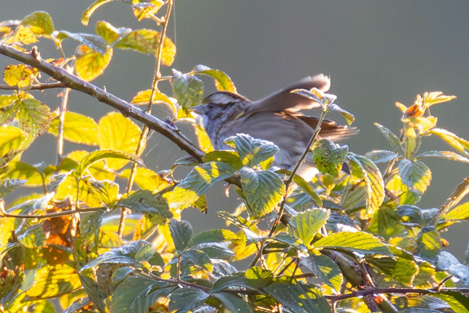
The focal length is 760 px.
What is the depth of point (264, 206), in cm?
56.2
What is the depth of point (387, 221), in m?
0.657
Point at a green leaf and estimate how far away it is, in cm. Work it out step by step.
Position in the image: (353, 243)
Opposite edges: (315, 241), (389, 249)
Span in the image = sqrt((389 - 315)^2 + (249 - 241)^2) = 74 px
Real span ≈ 5.4 cm
Distance = focal length * real span / span in the image = 760 * 5.4 / 74 = 55.5 cm
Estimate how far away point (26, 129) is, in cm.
67.4
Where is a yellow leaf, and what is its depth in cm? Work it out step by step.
Position in the image: (118, 137)
Opposite edges: (115, 112), (121, 167)
Span in the image = sqrt((121 - 115)^2 + (167 - 112)^2) = 55 px
Real span ≈ 5.4 cm
Distance = focal length * real span / span in the image = 760 * 5.4 / 55 = 74.6 cm
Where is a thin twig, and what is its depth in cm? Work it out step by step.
Position in the image: (61, 125)
Opposite edges: (57, 165), (65, 87)
Span in the image = sqrt((65 - 57)^2 + (165 - 87)^2) = 78 px
Real span ≈ 7.5 cm
Distance = focal length * real span / span in the image = 760 * 7.5 / 78 = 73.1 cm
